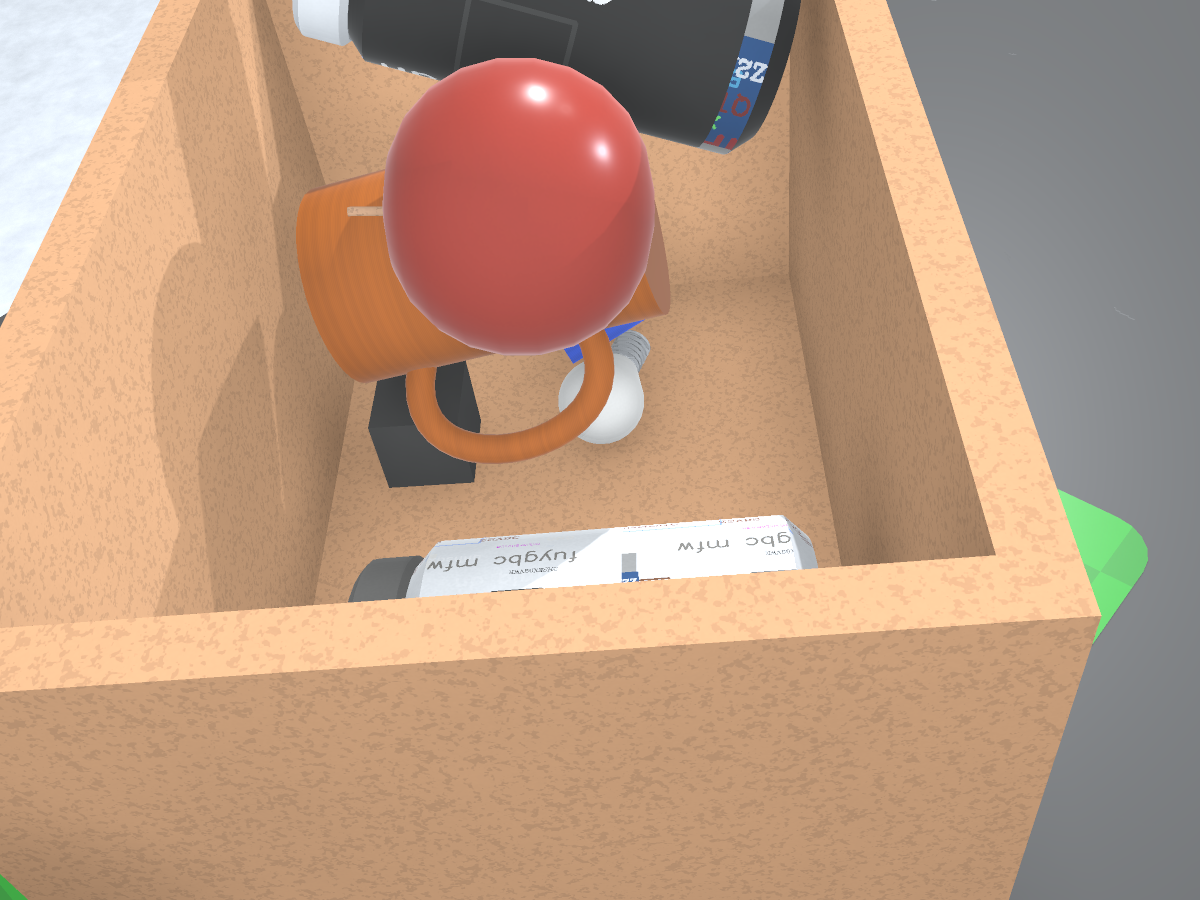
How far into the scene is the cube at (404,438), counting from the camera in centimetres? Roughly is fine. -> 42 centimetres.
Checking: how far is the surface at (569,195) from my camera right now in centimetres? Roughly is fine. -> 29 centimetres.
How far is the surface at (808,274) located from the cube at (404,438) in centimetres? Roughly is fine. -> 15 centimetres.
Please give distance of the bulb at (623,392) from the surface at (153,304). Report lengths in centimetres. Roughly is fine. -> 17 centimetres.
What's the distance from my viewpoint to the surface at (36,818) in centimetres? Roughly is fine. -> 22 centimetres.
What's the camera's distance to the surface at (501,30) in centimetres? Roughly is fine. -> 33 centimetres.
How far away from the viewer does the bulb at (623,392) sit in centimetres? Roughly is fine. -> 43 centimetres.
